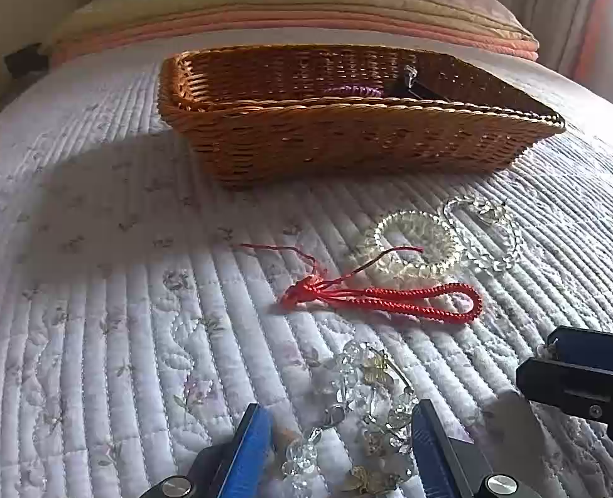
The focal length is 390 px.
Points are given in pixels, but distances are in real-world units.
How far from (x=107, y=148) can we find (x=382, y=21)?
109.4 cm

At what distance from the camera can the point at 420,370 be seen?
0.14 metres

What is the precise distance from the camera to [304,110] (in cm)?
17.9

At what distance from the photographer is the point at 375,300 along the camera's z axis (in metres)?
0.16

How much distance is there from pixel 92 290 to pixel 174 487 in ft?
0.41

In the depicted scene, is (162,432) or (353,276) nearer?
(162,432)

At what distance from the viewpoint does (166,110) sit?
0.18 m

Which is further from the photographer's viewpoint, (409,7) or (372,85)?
(409,7)

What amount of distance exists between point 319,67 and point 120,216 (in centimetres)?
22.4

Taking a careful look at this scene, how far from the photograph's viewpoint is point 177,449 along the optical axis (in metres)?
0.11

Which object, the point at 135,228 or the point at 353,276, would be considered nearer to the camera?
the point at 353,276

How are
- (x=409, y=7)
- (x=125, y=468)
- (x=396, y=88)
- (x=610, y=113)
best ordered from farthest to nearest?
(x=409, y=7) → (x=610, y=113) → (x=396, y=88) → (x=125, y=468)

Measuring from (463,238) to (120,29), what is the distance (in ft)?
3.64

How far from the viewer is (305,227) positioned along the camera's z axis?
0.666 ft

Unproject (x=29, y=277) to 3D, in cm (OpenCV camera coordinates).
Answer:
(-15.1, 0.7, 17.0)

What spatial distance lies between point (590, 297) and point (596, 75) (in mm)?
2043

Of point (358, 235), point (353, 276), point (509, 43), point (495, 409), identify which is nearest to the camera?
point (495, 409)

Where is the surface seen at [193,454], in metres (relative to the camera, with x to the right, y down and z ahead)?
(-0.038, 0.064, 0.108)

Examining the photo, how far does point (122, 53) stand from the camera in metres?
0.76

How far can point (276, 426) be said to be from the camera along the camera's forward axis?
0.12 m

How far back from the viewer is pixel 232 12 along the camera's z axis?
956 mm

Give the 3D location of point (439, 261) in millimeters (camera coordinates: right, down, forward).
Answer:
(67, 5, 187)

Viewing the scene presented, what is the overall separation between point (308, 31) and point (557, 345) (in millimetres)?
1017
